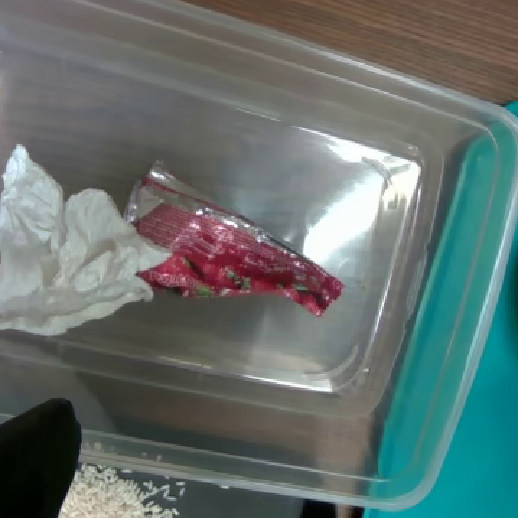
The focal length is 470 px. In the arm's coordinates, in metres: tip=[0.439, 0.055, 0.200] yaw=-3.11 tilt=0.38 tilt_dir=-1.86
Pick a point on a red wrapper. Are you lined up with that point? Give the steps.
Red wrapper: pixel (231, 260)
Where the gripper would land: (264, 291)
Gap right in the image ≈ -0.018 m
Gap up in the image ≈ 0.018 m
Image right, in the arm's axes = (cos(yaw), sin(yaw)) = (cos(-3.11), sin(-3.11)) = (-1.000, -0.032)
Image up, in the arm's axes = (-sin(yaw), cos(yaw)) = (0.032, -1.000)
Move = gap right × image right + gap up × image up = -0.018 × (-1.000, -0.032) + 0.018 × (0.032, -1.000) = (0.019, -0.017) m
Goal = tip + move = (0.439, 0.055) + (0.019, -0.017) = (0.458, 0.038) m
Distance to move = √(0.019² + (-0.017)²) = 0.025 m
Lined up (within 0.02 m)? 0.025 ≥ 0.02, so no
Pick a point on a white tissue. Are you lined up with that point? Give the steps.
White tissue: pixel (77, 253)
Where the gripper would land: (264, 291)
Gap right in the image ≈ -0.096 m
Gap up in the image ≈ 0.022 m
Image right, in the arm's axes = (cos(yaw), sin(yaw)) = (cos(-3.11), sin(-3.11)) = (-1.000, -0.032)
Image up, in the arm's axes = (-sin(yaw), cos(yaw)) = (0.032, -1.000)
Move = gap right × image right + gap up × image up = -0.096 × (-1.000, -0.032) + 0.022 × (0.032, -1.000) = (0.097, -0.019) m
Goal = tip + move = (0.439, 0.055) + (0.097, -0.019) = (0.536, 0.036) m
Distance to move = √(0.097² + (-0.019)²) = 0.099 m
Lined up (within 0.02 m)? 0.099 ≥ 0.02, so no
